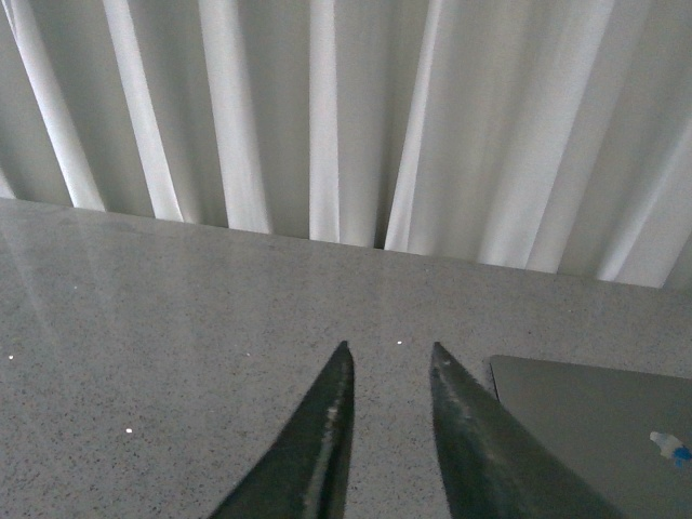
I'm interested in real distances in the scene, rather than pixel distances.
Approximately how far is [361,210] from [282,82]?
0.718ft

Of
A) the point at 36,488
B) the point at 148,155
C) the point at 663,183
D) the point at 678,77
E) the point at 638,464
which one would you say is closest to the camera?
the point at 36,488

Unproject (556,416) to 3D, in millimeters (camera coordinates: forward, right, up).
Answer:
(434, 214, -152)

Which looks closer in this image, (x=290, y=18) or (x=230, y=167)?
(x=290, y=18)

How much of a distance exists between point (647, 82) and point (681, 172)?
13.0 cm

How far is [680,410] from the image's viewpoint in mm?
451

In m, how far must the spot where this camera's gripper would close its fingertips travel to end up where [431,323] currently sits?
0.476

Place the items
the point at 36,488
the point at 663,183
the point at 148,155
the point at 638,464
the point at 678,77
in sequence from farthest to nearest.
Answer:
the point at 148,155 > the point at 663,183 > the point at 678,77 > the point at 638,464 > the point at 36,488

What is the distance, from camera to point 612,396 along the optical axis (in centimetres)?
46.1

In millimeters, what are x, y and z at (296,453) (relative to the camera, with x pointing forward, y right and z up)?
(65, -7, -28)

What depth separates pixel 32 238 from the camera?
68.6 cm

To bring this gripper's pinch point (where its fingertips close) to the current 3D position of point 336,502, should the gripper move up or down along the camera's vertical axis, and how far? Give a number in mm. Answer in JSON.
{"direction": "down", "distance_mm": 22}

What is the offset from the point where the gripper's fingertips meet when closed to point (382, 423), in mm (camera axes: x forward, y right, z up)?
(318, 27, -132)

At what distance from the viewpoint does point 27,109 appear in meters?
0.702

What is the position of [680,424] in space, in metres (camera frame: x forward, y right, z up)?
(0.435, 0.342, -0.161)

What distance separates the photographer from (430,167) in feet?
2.021

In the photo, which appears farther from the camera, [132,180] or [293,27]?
[132,180]

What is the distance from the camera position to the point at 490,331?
0.559 metres

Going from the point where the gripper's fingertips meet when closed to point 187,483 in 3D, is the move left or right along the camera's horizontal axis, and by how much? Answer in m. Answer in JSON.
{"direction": "left", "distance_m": 0.140}

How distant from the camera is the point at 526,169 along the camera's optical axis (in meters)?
0.605

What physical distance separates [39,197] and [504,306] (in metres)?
0.845

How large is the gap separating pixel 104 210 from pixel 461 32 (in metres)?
0.661

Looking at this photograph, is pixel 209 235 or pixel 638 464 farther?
pixel 209 235

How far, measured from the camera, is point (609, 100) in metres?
0.529

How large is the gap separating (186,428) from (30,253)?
0.446 metres

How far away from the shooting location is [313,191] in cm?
67.6

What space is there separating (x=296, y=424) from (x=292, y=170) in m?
0.639
